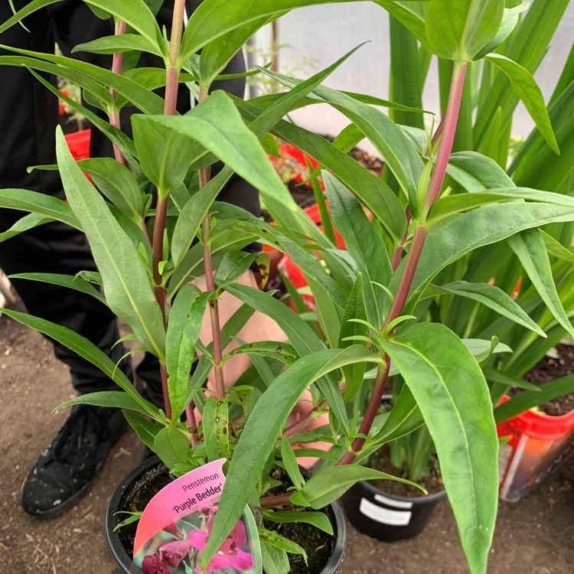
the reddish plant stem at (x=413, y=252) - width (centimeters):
0.8
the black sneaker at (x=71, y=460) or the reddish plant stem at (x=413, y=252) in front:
reddish plant stem
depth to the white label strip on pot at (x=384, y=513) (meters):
1.132
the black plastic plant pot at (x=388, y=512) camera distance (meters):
1.128
